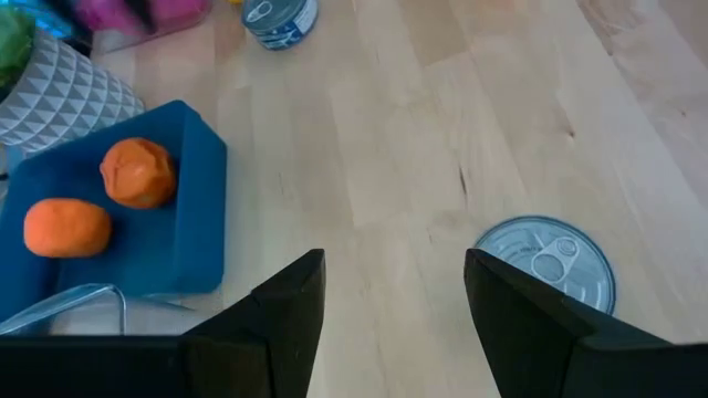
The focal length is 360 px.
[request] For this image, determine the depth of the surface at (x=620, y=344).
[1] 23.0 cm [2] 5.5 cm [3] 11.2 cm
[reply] 2
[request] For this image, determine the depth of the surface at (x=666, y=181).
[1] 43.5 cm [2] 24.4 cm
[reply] 2
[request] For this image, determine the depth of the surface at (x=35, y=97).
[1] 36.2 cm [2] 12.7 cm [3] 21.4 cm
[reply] 1
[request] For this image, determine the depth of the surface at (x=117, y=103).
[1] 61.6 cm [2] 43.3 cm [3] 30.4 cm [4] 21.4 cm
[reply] 2
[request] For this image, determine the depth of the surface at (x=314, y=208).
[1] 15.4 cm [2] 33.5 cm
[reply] 2
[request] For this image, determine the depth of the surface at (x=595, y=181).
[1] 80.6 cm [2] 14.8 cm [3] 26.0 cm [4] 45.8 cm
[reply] 3
